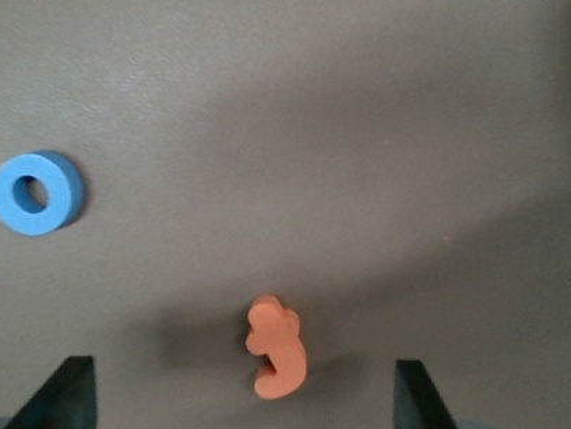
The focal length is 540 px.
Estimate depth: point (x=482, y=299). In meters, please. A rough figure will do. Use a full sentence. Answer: In this image, the depth of point (x=482, y=299) is roughly 0.17 meters.
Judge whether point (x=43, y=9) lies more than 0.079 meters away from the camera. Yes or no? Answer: Yes.
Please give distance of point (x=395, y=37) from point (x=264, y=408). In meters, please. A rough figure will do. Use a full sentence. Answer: Between point (x=395, y=37) and point (x=264, y=408), the distance is 0.12 meters.
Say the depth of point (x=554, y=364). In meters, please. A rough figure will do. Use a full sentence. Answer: Point (x=554, y=364) sits 0.17 meters from the camera.
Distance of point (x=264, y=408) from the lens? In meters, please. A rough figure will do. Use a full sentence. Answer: Point (x=264, y=408) sits 0.18 meters from the camera.
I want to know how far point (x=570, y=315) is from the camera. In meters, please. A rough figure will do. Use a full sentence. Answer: From the viewpoint of this photo, point (x=570, y=315) is 0.17 meters away.
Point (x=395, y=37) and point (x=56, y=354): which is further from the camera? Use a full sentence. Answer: Given point (x=395, y=37) and point (x=56, y=354), the farther one from the lens is point (x=56, y=354).
